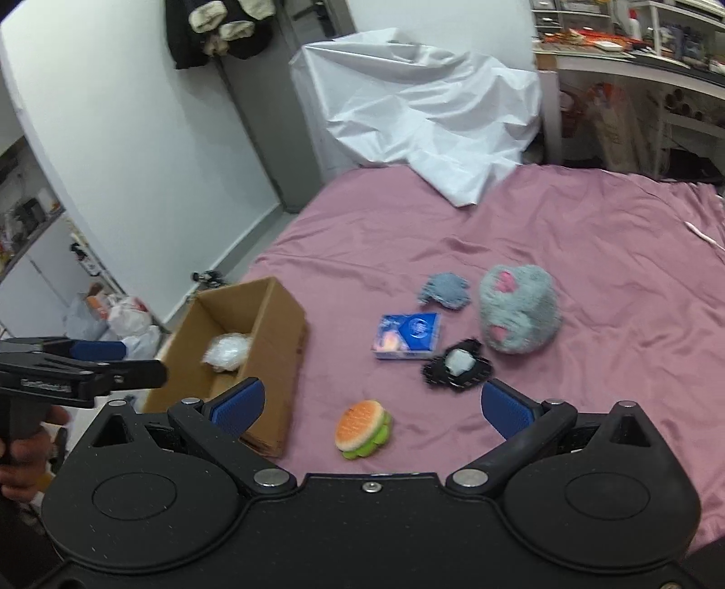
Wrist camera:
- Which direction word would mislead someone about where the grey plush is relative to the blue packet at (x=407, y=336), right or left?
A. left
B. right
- A
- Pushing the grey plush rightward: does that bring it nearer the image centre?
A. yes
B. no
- B
